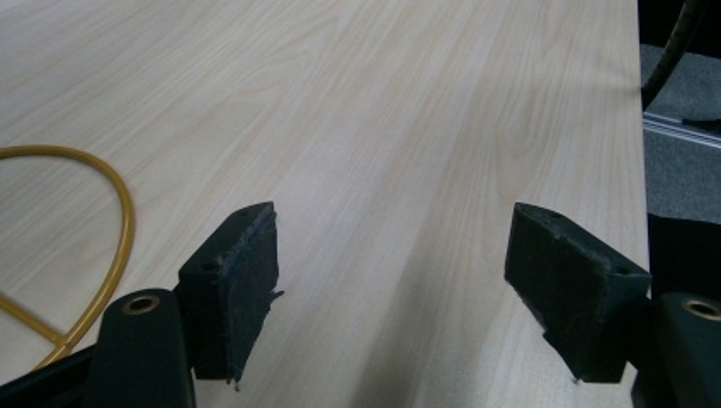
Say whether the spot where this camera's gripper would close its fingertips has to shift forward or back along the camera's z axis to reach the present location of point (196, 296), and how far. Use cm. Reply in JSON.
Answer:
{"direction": "back", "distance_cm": 4.4}

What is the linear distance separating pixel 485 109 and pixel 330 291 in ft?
0.523

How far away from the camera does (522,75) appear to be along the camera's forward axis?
266 mm

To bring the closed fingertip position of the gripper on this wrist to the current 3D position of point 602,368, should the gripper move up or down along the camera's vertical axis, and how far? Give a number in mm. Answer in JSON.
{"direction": "down", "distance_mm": 25}

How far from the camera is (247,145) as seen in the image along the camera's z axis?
222 mm

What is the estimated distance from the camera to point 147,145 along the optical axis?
0.728 ft

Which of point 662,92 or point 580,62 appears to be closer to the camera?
point 580,62

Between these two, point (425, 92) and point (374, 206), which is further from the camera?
point (425, 92)

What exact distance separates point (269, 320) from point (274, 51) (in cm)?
20.9

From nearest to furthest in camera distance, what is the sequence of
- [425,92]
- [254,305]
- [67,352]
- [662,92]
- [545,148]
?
[254,305] < [67,352] < [545,148] < [425,92] < [662,92]

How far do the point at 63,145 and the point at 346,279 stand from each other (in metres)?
0.194

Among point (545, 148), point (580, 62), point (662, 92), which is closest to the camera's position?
point (545, 148)

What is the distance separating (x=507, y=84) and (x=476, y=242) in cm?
13.7

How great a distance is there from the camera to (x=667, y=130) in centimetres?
121.2

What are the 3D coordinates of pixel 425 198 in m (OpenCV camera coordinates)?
(0.035, -0.003, 0.199)

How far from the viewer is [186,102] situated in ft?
0.806

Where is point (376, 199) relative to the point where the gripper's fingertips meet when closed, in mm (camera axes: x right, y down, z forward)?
(-1, -10, 85)

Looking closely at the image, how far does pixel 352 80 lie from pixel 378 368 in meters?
0.191

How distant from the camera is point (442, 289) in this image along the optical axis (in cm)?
16.8

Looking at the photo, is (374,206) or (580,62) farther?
(580,62)

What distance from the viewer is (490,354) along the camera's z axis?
0.151 m

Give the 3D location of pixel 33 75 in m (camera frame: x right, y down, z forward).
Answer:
(-0.235, -0.092, 0.263)

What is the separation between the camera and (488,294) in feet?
0.546

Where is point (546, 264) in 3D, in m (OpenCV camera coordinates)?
(0.043, 0.014, 0.086)

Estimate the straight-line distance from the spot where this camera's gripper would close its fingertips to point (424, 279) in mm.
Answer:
67

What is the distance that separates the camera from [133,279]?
0.560 ft

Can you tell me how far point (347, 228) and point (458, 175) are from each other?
0.071 meters
